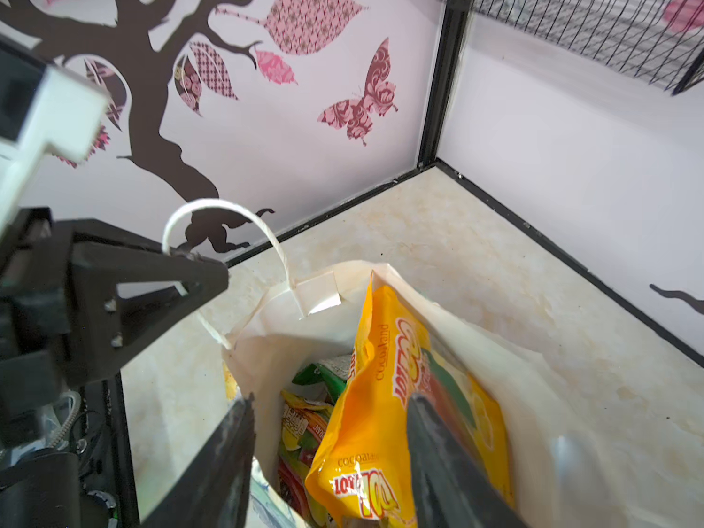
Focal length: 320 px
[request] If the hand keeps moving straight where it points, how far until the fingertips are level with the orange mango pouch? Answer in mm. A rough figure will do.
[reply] About 32 millimeters
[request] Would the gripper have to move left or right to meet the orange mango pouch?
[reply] Right
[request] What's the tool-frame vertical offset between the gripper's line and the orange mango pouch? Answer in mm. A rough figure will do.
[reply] Down by 95 millimeters
